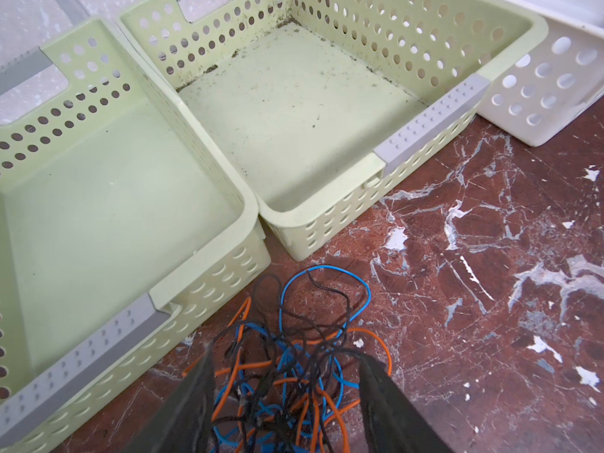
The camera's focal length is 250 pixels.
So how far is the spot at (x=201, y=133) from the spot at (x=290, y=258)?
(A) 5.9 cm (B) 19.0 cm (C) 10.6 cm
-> C
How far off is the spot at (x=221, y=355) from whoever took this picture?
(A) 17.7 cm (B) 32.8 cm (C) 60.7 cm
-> A
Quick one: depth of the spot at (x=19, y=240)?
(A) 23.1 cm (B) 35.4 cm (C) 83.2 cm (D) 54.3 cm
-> A
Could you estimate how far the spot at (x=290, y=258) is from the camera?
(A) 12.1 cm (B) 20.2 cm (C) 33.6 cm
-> B
